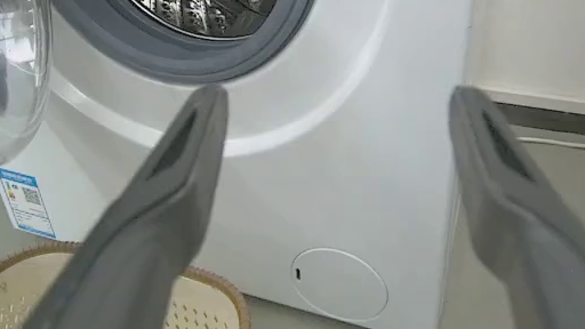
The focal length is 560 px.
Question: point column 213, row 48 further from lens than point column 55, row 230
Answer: No

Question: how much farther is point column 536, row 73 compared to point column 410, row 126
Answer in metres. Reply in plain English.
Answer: Approximately 0.467 meters.

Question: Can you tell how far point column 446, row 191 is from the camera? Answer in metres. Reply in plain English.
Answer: It's 0.527 meters away.

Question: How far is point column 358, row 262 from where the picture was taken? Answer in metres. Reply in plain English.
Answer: 0.626 meters or so.

